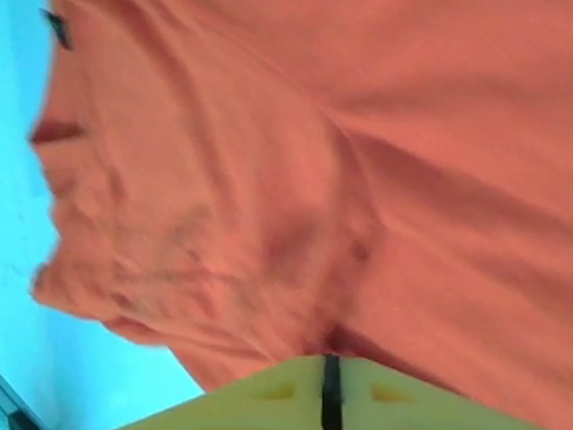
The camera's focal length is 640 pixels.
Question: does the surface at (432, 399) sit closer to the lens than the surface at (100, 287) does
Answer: yes

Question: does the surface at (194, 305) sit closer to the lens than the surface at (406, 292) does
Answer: no

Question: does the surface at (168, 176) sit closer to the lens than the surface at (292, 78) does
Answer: no

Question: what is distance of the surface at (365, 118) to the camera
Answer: 207 millimetres

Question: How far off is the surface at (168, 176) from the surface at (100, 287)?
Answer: 95 millimetres

